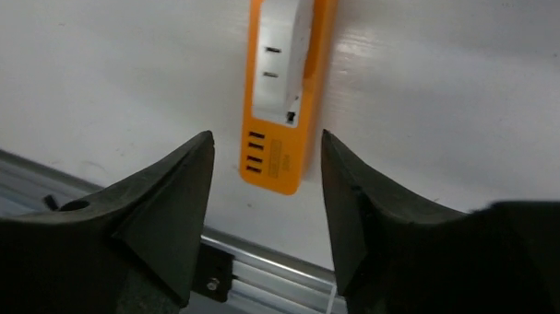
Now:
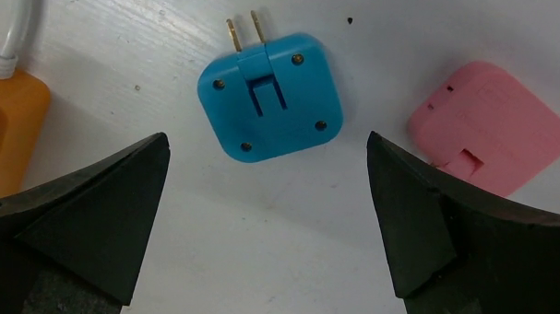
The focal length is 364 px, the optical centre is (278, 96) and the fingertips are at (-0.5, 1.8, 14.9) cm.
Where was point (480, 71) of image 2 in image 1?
out of view
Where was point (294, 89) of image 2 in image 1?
out of view
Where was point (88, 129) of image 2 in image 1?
[373, 10]
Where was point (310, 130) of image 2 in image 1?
out of view
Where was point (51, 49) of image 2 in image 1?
out of view
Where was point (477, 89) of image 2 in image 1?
out of view
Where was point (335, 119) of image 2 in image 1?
out of view
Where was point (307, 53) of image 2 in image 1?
out of view
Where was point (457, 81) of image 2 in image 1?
out of view
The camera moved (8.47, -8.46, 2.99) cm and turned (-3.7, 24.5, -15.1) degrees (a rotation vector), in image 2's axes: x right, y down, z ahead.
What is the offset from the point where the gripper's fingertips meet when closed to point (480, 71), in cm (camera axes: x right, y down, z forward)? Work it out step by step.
Same point in image 1: out of view, so can't triangulate
Depth ≈ 16.9 cm
Right of the camera = (x - centre x) * depth / focal length = (480 - 278) * 16.9 / 364 = 9.4 cm
Down from the camera = (y - centre y) * depth / focal length = (71 - 96) * 16.9 / 364 = -1.2 cm
Offset = (right, down, depth) - fingertips = (9.4, -1.2, 16.9) - (-0.5, 1.8, 14.9) = (9.9, -3.0, 2.0) cm
Between the fingers? no
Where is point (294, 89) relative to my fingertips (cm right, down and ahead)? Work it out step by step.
Same point in image 1: out of view, so can't triangulate
Depth ≈ 17.4 cm
Right of the camera = (x - centre x) * depth / focal length = (294 - 278) * 17.4 / 364 = 0.8 cm
Down from the camera = (y - centre y) * depth / focal length = (89 - 96) * 17.4 / 364 = -0.3 cm
Offset = (right, down, depth) - fingertips = (0.8, -0.3, 17.4) - (-0.5, 1.8, 14.9) = (1.3, -2.1, 2.5) cm
Between the fingers? no
